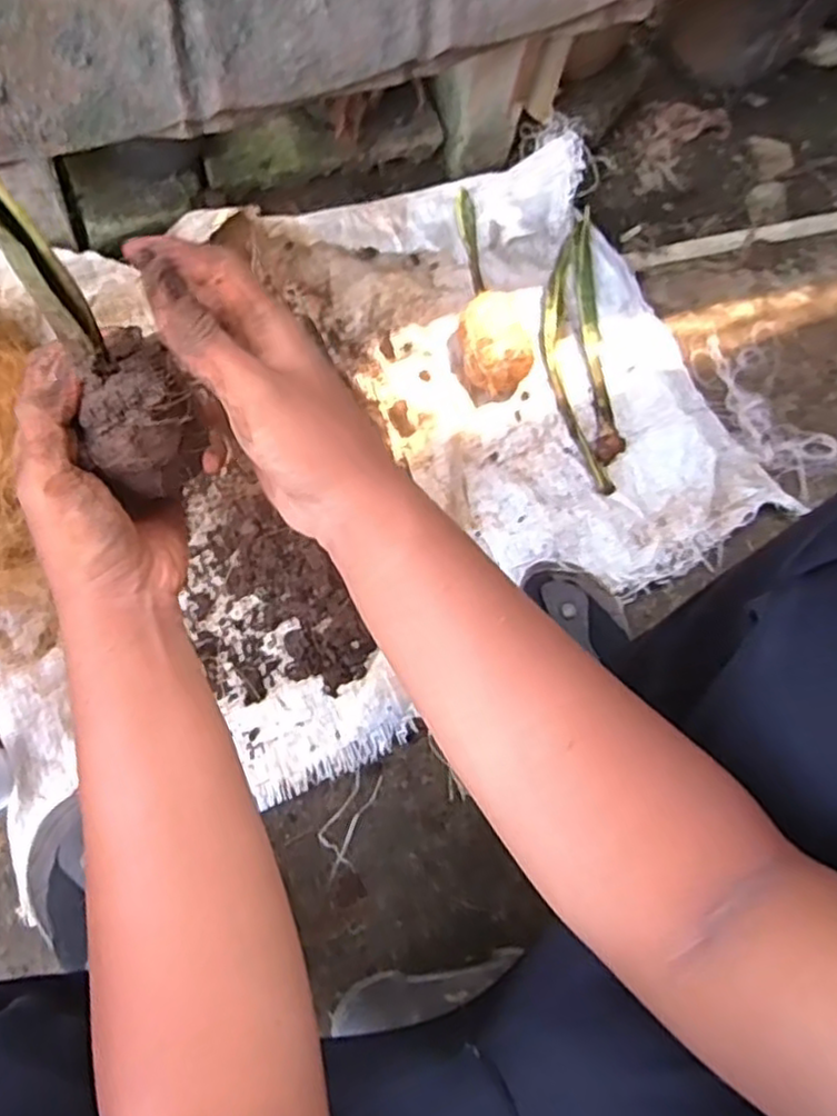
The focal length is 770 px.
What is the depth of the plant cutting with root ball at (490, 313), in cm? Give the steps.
Opposite edges: (464, 189), (481, 403)
Actual span ≈ 24.4 cm
Apparent span = √((481 − 464)² + (403 − 189)²) = 215 px
Distance from the camera = focal length × actual span / apparent span = 770 × 24.4 / 215 = 87.4 cm
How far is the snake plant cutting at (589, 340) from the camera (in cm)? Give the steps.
Opposite edges: (572, 227), (611, 494)
Actual span ≈ 30.4 cm
Apparent span = √((611 − 572)² + (494 − 227)²) = 270 px
Distance from the camera = focal length × actual span / apparent span = 770 × 30.4 / 270 = 86.7 cm
